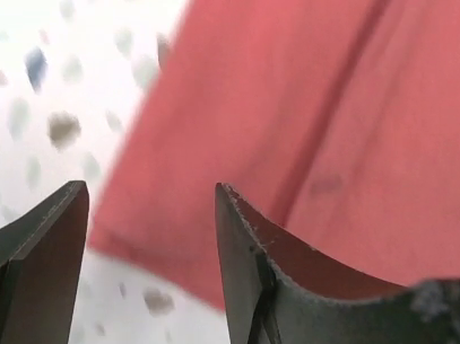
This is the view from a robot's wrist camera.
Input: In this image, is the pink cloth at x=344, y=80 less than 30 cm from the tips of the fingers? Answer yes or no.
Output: yes
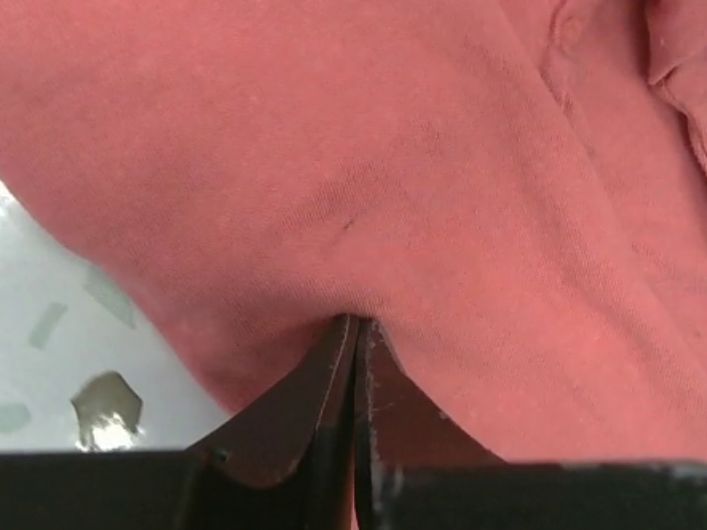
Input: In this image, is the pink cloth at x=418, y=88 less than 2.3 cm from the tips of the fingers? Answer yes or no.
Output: no
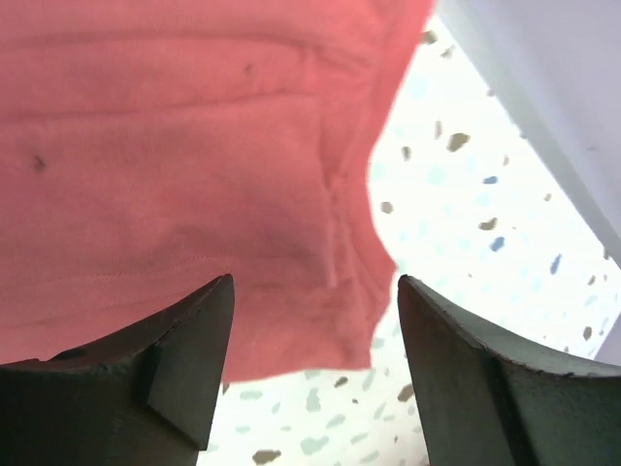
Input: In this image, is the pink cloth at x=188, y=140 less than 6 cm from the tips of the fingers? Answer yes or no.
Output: no
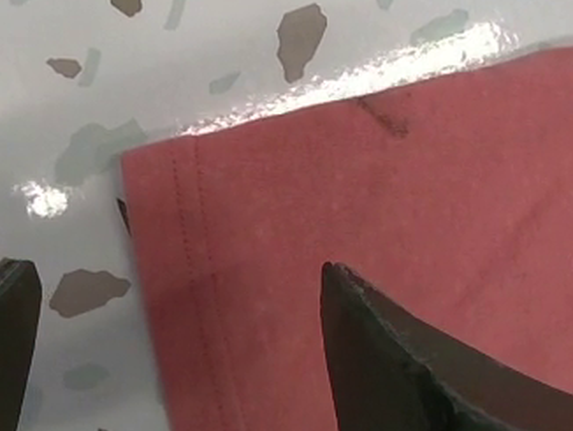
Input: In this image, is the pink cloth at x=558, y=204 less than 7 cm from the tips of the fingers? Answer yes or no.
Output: no
